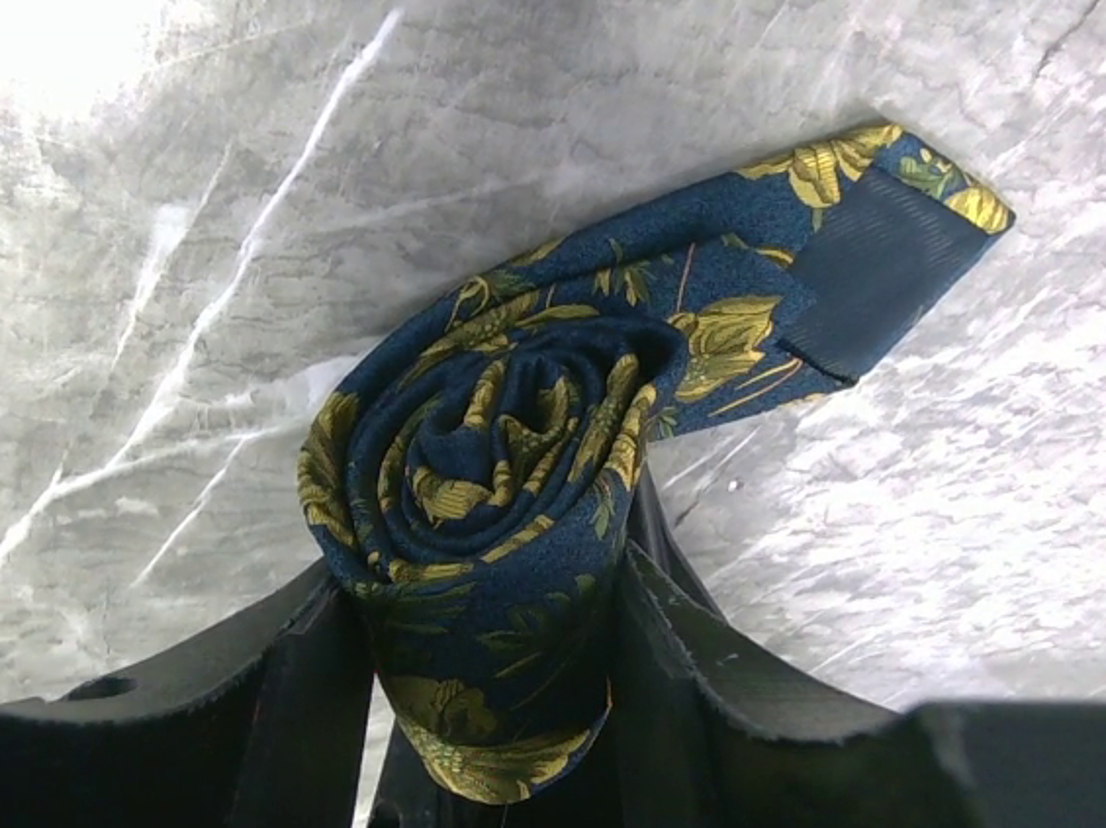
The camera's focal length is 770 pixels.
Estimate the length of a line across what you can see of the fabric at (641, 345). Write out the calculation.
Physical span ≈ 12.7 cm
Edges: (379, 672), (801, 147)
Span in the image = sqrt((801 - 379)^2 + (672 - 147)^2) = 674 px
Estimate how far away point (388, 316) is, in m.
0.16
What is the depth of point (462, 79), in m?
0.13
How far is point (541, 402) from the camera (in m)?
0.14
